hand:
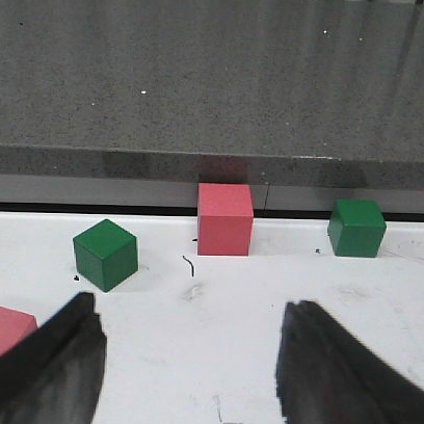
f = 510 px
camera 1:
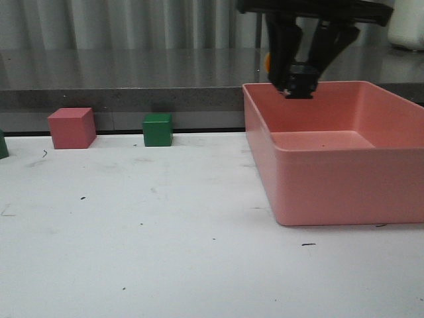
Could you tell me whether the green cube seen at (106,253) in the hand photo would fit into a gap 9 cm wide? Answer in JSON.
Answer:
{"value": true}
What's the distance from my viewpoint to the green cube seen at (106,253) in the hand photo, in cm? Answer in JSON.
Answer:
{"value_cm": 51.4}
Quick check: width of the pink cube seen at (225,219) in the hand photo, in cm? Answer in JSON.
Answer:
{"value_cm": 6.0}
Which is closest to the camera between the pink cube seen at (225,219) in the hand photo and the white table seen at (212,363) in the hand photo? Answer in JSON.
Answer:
{"value": "white table"}
